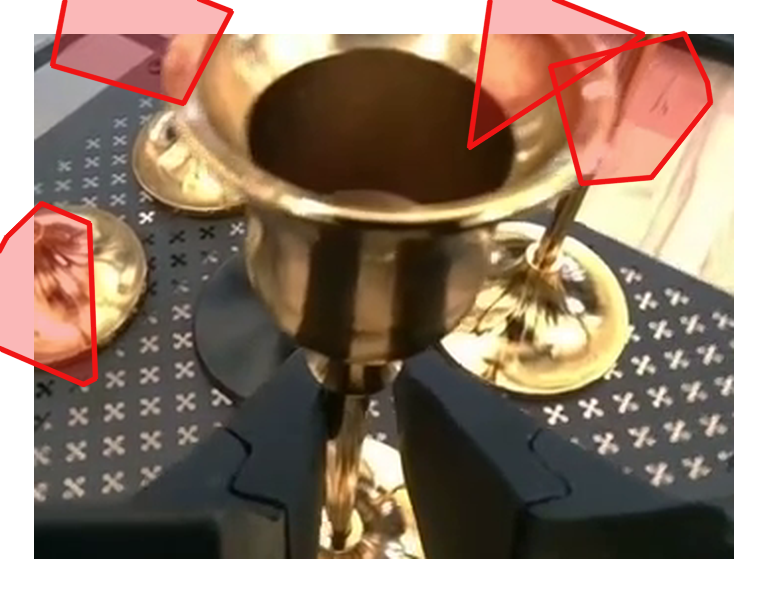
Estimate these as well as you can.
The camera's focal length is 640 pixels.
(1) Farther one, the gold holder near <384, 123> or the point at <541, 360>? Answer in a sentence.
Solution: From the camera's viewpoint, the farther of the gold holder near <384, 123> and the point at <541, 360> is the point at <541, 360>.
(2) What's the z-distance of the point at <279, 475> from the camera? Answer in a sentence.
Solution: Along the camera's viewing axis, the point at <279, 475> is 64 mm out.
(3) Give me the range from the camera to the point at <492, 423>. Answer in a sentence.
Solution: The point at <492, 423> lies at roughly 78 mm from the camera.
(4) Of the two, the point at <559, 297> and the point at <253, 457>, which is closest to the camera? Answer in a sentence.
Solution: Of the two, the point at <559, 297> and the point at <253, 457>, the one nearest the camera is the point at <253, 457>.
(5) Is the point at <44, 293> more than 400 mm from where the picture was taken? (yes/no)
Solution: no
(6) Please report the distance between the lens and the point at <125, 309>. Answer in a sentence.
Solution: The depth of the point at <125, 309> is 218 mm.
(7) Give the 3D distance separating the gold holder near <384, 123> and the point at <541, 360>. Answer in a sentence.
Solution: The direct distance between the gold holder near <384, 123> and the point at <541, 360> works out to 150 mm.
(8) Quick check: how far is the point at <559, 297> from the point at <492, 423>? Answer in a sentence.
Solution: The real-world distance between the point at <559, 297> and the point at <492, 423> is approximately 155 mm.
